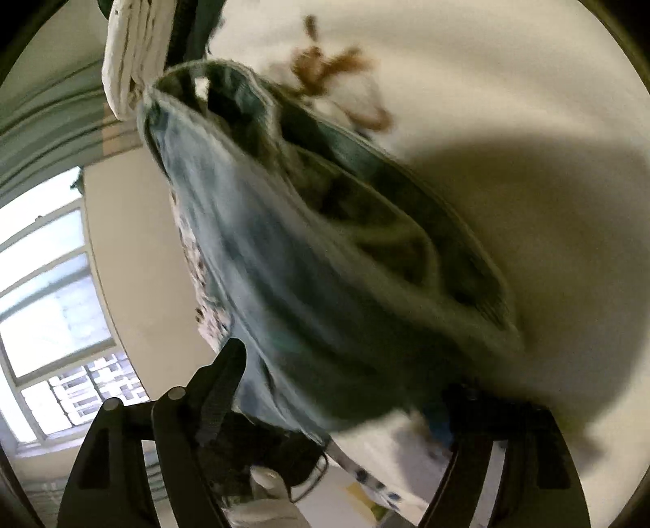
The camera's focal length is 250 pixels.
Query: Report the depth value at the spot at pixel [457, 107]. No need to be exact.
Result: About 0.05m
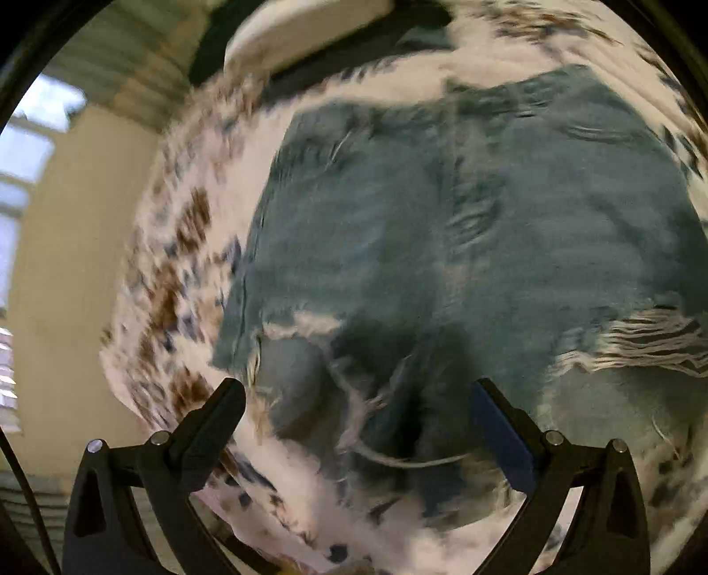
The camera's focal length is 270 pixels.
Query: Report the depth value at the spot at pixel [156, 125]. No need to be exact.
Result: About 0.87m
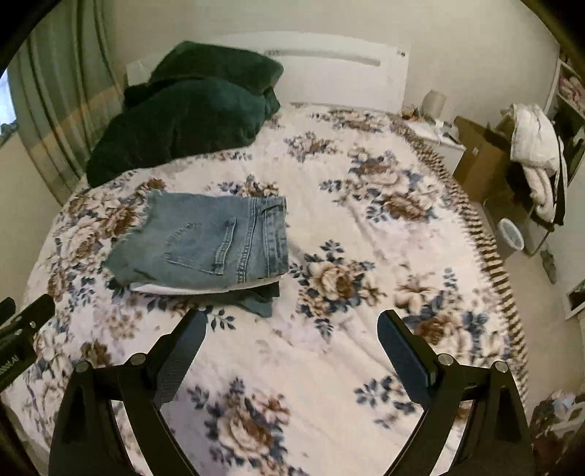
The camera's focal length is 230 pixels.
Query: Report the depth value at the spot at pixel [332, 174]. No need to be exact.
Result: About 0.75m
